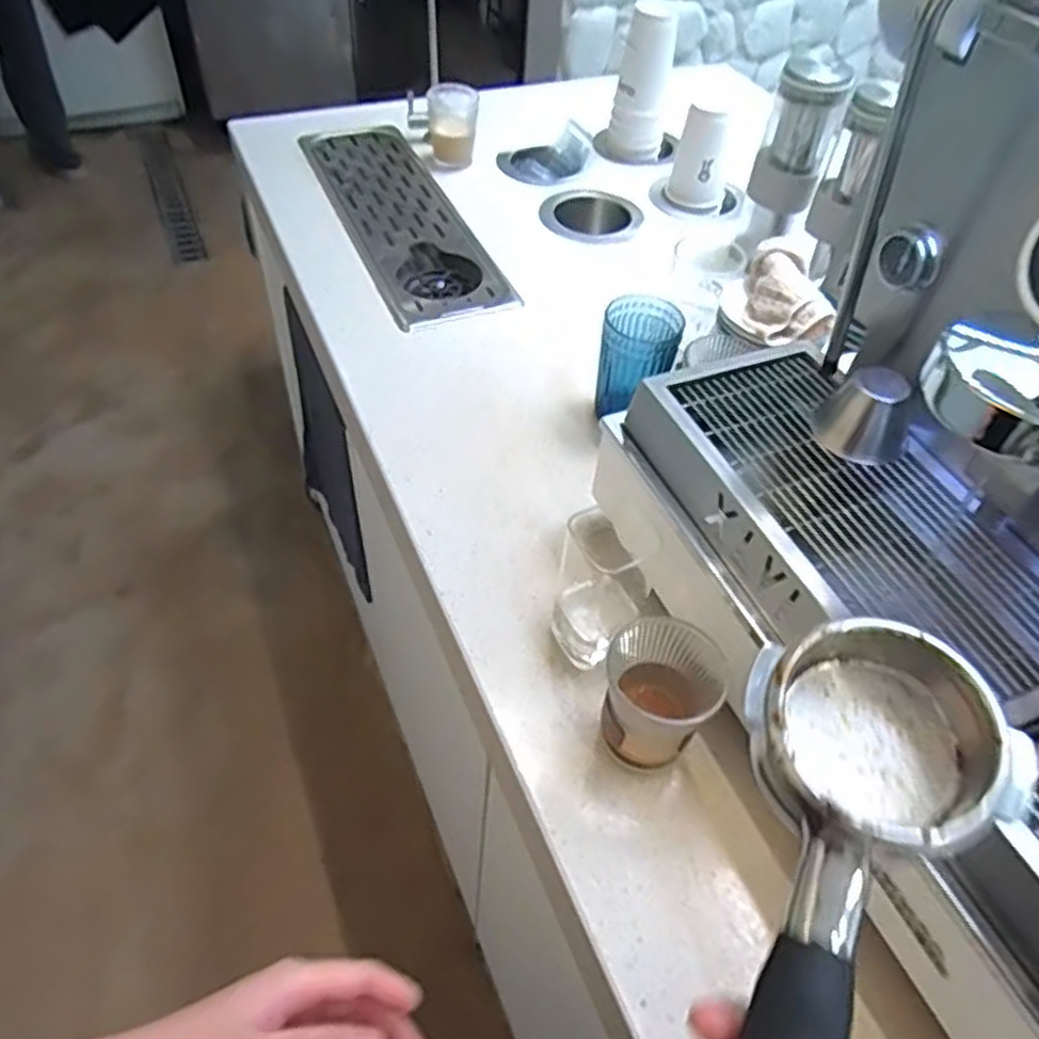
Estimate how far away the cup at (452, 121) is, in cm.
115.7
